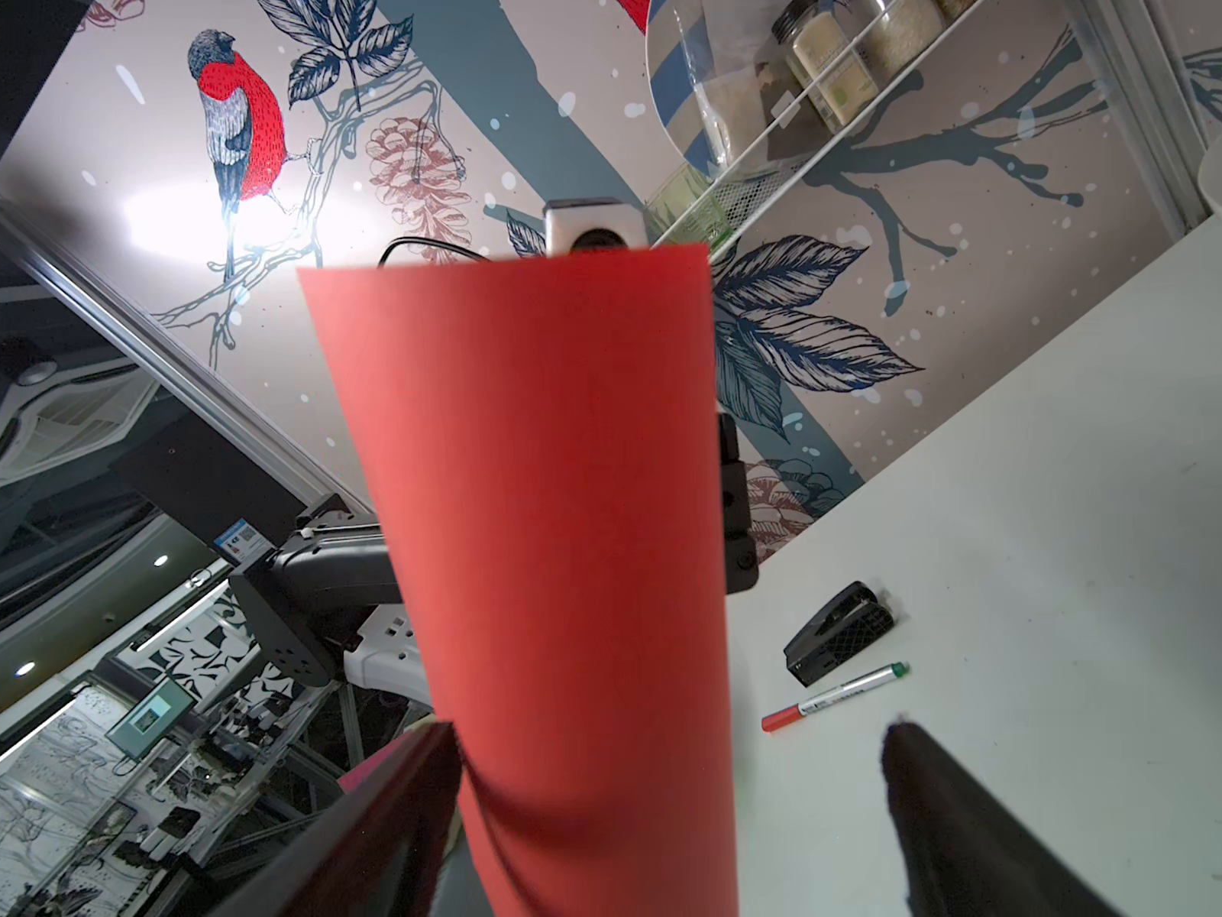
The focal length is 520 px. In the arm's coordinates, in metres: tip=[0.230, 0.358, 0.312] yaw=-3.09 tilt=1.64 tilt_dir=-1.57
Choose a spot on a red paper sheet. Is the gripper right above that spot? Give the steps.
Red paper sheet: pixel (526, 377)
Going straight down, the gripper lands at: (667, 746)
Gap right in the picture ≈ 0.027 m, ignoring height (the point only appears left of the landing spot because of the viewpoint)
Gap up in the picture ≈ -0.004 m
Picture right, in the arm's axes = (cos(yaw), sin(yaw)) = (cos(-3.09), sin(-3.09)) = (-0.999, -0.052)
Picture up, in the arm's axes = (-sin(yaw), cos(yaw)) = (0.052, -0.999)
Move = gap right × picture right + gap up × picture up = 0.027 × (-0.999, -0.052) + (-0.004) × (0.052, -0.999) = (-0.027, 0.003) m
Target = tip + move = (0.230, 0.358) + (-0.027, 0.003) = (0.203, 0.361) m
Length of the move = √((-0.027)² + 0.003²) = 0.027 m
Lined up (within 0.02 m)? 0.027 ≥ 0.02, so no
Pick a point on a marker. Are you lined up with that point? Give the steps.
Marker: pixel (883, 676)
Going straight down, the gripper lands at: (667, 746)
Gap right in the picture ≈ -0.008 m, ignoring height (the point only appears right of the landing spot because of the viewpoint)
Gap up in the picture ≈ 0.272 m
Picture right, in the arm's axes = (cos(yaw), sin(yaw)) = (cos(-3.09), sin(-3.09)) = (-0.999, -0.052)
Picture up, in the arm's axes = (-sin(yaw), cos(yaw)) = (0.052, -0.999)
Move = gap right × picture right + gap up × picture up = -0.008 × (-0.999, -0.052) + 0.272 × (0.052, -0.999) = (0.022, -0.271) m
Target = tip + move = (0.230, 0.358) + (0.022, -0.271) = (0.252, 0.087) m
Length of the move = √(0.022² + (-0.271)²) = 0.272 m
Lined up (within 0.02 m)? 0.272 ≥ 0.02, so no
